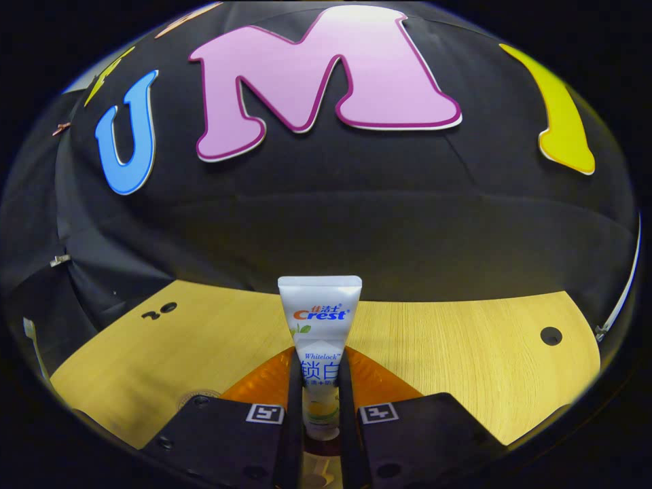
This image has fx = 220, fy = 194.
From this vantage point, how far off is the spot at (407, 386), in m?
0.079
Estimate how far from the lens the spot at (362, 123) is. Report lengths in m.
0.214
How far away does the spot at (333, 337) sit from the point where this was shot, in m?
0.110
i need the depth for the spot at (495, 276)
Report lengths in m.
0.287
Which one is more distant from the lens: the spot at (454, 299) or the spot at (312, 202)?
spot at (454, 299)
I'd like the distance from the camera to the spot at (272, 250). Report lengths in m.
0.371
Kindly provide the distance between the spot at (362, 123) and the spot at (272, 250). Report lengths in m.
0.269
